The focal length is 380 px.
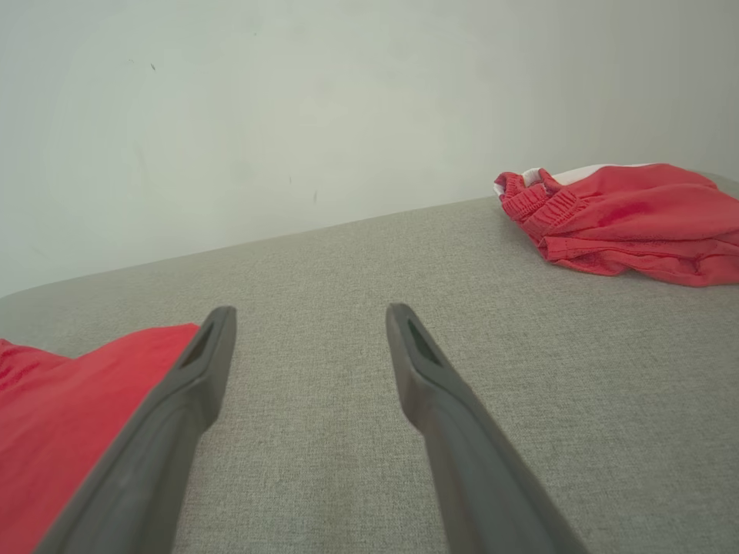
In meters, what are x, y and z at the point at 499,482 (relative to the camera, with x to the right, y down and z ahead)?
(0.021, 0.034, 0.062)

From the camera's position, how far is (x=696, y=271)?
10.32 inches

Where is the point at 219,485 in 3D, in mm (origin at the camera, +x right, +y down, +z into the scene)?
(-80, 112, 186)

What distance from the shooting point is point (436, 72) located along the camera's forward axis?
1.826ft

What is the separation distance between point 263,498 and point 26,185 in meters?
0.765

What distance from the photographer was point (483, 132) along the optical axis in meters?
0.591

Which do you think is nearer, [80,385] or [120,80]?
[80,385]

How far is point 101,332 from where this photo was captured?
0.331 metres

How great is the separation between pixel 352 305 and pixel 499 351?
0.114 meters

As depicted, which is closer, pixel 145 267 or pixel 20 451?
pixel 20 451

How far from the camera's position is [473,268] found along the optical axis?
31.4 cm

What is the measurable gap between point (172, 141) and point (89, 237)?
0.262 m

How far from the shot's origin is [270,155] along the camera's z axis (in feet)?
1.971

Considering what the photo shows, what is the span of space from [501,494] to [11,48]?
2.732 ft

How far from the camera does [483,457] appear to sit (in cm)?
6.6

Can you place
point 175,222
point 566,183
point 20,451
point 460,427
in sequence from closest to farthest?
point 460,427
point 20,451
point 566,183
point 175,222

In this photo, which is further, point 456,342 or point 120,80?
point 120,80

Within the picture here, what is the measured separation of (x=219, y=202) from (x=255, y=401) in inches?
19.34

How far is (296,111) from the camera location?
57.5cm

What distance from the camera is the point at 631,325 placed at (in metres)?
0.237

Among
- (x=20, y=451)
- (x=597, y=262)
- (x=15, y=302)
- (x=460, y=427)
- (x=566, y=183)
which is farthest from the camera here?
(x=15, y=302)

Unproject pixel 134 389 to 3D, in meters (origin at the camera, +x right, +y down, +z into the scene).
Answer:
(-0.144, 0.069, 0.211)

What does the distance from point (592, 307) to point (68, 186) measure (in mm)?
784
